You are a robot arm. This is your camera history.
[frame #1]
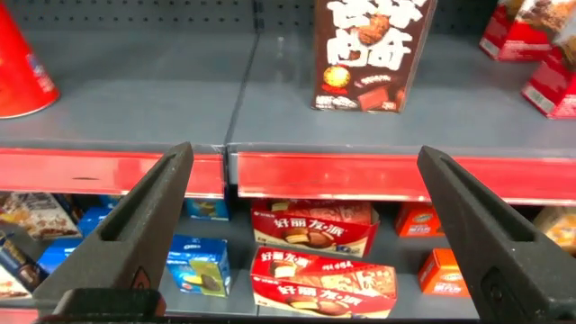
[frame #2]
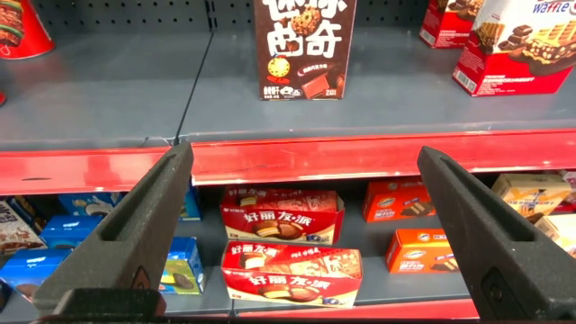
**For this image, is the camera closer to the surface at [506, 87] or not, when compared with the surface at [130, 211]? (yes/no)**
No.

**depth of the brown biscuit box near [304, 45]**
11.2 inches.

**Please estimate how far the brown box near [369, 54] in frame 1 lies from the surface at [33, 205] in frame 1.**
28.3 inches.

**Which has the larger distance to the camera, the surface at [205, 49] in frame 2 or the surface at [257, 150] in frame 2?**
The surface at [205, 49] in frame 2.

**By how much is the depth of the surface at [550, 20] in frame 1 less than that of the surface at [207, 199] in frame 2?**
15.2 inches.

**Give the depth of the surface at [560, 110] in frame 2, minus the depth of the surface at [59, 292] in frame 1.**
9.4 inches.

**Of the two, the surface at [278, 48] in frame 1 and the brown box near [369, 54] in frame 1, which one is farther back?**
The surface at [278, 48] in frame 1.

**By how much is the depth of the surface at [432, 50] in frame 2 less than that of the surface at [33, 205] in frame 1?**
7.3 inches.

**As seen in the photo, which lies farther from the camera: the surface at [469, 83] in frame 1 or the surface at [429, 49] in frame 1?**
The surface at [429, 49] in frame 1.

